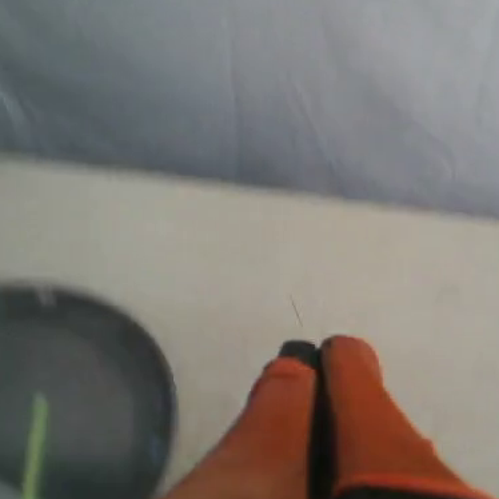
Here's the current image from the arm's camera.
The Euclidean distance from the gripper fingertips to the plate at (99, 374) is 365 millimeters.
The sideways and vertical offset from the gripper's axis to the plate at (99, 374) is 147 millimeters left and 185 millimeters down.
